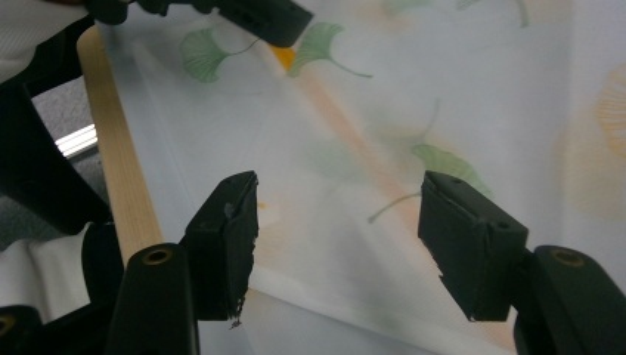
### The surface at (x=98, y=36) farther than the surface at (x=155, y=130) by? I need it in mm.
69

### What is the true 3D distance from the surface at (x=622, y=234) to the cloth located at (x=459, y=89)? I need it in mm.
107

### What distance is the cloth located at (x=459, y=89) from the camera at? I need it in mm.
194

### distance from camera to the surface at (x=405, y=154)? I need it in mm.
177

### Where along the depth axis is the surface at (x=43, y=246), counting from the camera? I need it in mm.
280

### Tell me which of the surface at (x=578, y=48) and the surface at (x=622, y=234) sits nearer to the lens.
surface at (x=622, y=234)

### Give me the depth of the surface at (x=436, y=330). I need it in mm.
137

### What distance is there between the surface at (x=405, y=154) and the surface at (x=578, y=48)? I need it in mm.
135

